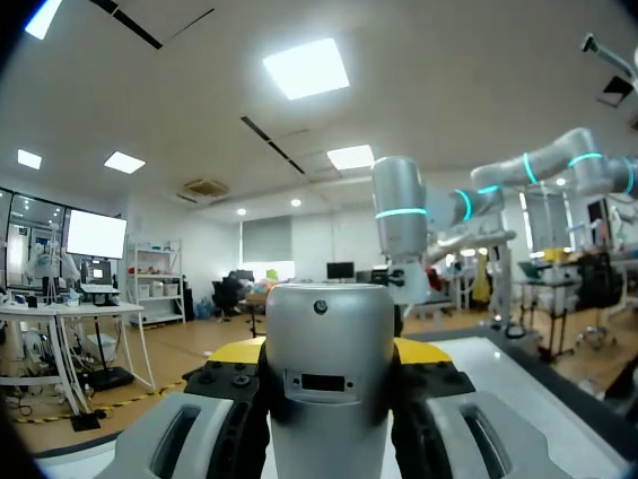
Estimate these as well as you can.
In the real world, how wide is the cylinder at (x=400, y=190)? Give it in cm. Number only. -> 9.6
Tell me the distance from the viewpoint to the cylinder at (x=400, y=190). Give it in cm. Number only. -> 42.5
